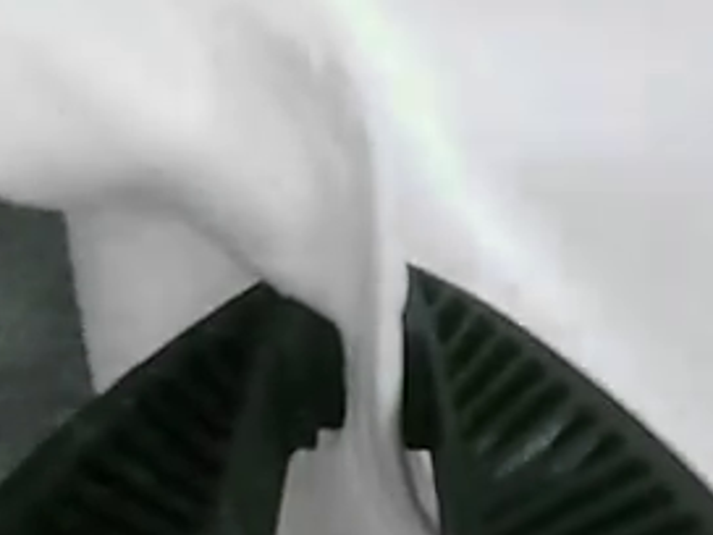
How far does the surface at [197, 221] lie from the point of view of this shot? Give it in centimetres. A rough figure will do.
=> approx. 13 cm
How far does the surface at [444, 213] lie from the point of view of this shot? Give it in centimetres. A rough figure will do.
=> approx. 14 cm
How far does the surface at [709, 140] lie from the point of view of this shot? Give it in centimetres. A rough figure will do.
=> approx. 15 cm
